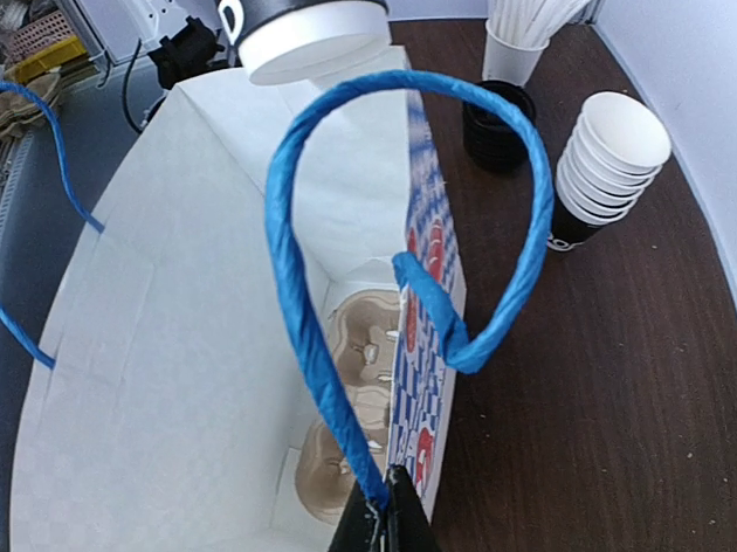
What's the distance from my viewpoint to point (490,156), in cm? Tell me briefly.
The camera is 45.5 cm from point (490,156).

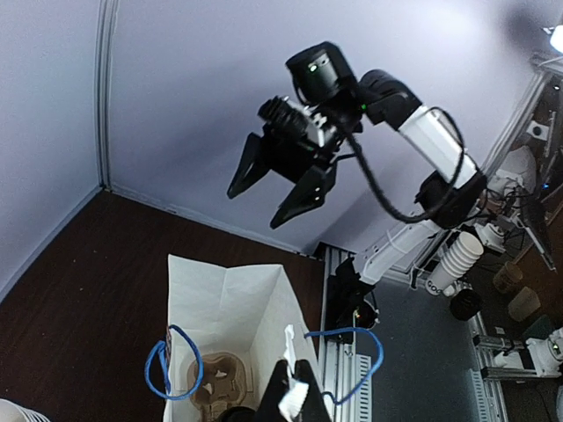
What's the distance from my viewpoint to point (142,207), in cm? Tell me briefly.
The camera is 77.5 cm from point (142,207).

